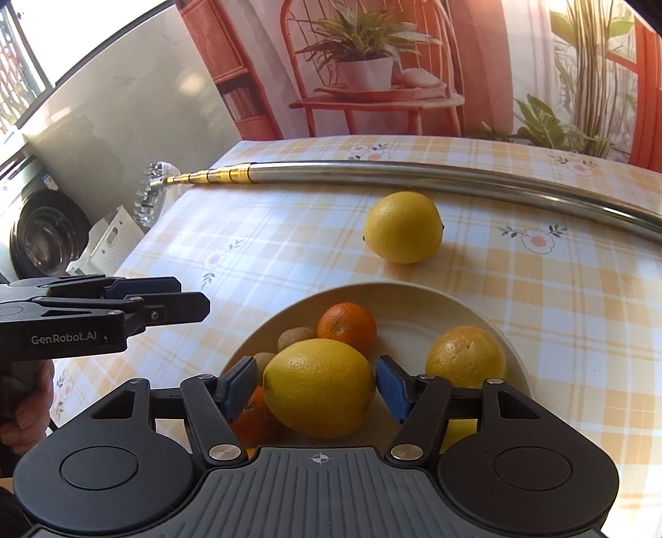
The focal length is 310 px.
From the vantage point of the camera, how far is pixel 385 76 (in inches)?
22.20

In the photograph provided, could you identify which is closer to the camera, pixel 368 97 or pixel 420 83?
pixel 420 83

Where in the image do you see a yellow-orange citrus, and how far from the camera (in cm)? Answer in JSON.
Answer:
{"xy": [465, 358], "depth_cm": 13.5}

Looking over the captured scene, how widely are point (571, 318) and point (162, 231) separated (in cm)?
50.4

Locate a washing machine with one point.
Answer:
[45, 236]

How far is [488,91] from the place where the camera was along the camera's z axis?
1.543ft

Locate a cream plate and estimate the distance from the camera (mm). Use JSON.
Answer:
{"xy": [413, 289], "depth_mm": 193}

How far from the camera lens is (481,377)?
129 mm

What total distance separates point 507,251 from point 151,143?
1330 millimetres

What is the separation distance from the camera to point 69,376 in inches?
11.57

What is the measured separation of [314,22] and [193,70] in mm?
646

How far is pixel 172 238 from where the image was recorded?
395mm

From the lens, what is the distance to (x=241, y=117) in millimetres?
870

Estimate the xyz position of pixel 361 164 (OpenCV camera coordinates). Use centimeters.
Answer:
(4.7, -13.2, 30.9)

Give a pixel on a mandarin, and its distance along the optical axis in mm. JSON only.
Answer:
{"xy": [346, 326], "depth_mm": 184}

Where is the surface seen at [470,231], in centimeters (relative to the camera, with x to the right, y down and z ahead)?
(13.3, -5.0, 24.3)

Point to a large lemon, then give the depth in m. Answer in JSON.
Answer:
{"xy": [318, 387], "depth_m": 0.115}

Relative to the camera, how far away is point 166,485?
1.72 inches

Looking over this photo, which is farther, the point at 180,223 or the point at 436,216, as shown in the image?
the point at 180,223

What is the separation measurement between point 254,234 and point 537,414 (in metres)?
0.315

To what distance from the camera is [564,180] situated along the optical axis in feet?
0.799

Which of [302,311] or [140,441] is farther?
[302,311]
